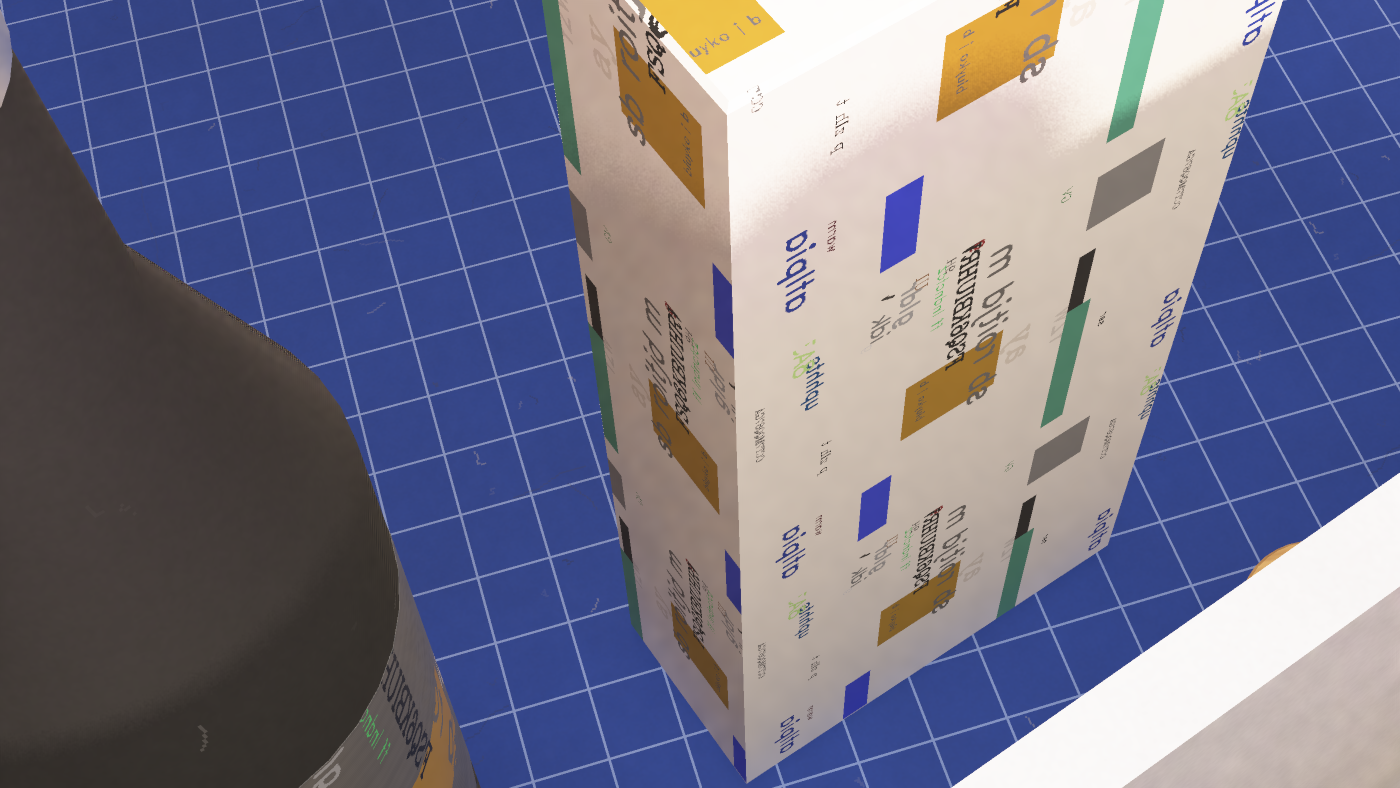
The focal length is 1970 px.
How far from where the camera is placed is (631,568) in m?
0.34

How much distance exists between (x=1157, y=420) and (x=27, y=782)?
0.792ft

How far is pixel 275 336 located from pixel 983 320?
0.612 feet

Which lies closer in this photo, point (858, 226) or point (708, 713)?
point (858, 226)

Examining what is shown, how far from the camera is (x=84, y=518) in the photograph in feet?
0.61

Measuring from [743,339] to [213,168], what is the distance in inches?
9.06

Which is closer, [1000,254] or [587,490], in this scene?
[1000,254]

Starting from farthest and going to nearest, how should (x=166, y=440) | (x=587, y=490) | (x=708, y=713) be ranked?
(x=587, y=490) → (x=708, y=713) → (x=166, y=440)

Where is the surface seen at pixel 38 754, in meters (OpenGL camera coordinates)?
(-0.068, -0.037, -0.203)

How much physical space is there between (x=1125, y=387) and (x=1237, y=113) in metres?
0.06

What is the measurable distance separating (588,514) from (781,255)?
16.8 centimetres

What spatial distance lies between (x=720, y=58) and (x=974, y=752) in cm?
19.0

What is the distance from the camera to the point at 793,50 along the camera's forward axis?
0.633 feet

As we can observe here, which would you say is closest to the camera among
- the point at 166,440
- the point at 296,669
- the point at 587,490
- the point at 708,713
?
the point at 166,440

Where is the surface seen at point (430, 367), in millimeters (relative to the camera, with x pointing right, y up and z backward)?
(-54, 5, -395)

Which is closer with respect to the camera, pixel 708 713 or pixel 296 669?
pixel 296 669

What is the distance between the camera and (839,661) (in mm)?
328

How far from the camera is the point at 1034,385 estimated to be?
0.946ft

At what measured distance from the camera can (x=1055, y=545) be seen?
1.149 feet

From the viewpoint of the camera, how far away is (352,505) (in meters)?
0.22

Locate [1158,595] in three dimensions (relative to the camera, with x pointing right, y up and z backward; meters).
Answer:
(0.085, -0.037, -0.364)

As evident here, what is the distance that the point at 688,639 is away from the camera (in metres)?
0.33

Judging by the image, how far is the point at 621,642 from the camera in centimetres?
36.2
